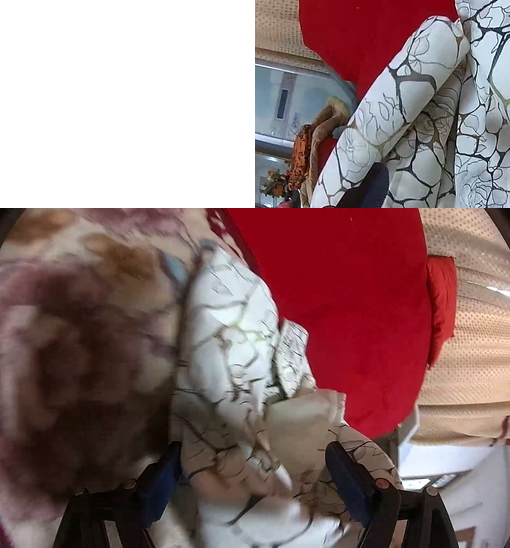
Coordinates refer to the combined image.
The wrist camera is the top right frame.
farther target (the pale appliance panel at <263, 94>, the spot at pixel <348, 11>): The pale appliance panel at <263, 94>.
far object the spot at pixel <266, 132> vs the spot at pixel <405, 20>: The spot at pixel <266, 132>.
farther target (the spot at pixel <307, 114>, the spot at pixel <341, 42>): The spot at pixel <307, 114>.
